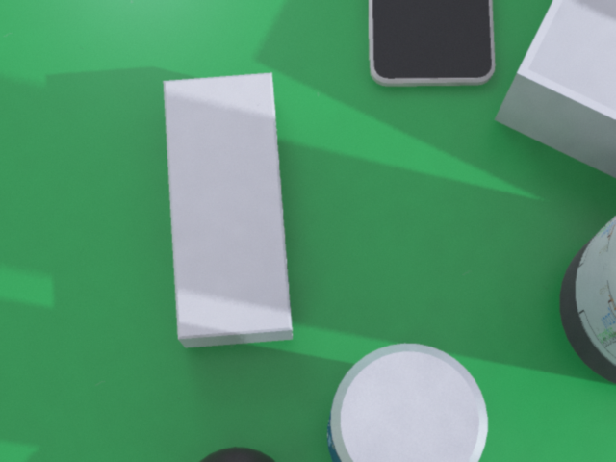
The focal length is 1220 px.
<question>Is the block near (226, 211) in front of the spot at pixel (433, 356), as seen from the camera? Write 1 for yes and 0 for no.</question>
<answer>0</answer>
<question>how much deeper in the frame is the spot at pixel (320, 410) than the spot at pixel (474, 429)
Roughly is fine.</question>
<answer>about 123 millimeters</answer>
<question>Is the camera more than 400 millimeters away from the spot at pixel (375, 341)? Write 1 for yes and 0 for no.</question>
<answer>1</answer>
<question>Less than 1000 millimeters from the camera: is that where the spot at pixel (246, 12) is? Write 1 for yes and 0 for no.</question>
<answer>1</answer>
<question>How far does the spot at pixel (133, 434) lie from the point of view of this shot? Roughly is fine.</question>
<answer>about 629 millimeters</answer>
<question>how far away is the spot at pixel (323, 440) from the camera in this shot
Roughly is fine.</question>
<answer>about 628 millimeters</answer>
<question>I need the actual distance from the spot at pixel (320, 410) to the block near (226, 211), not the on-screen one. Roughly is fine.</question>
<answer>about 114 millimeters</answer>
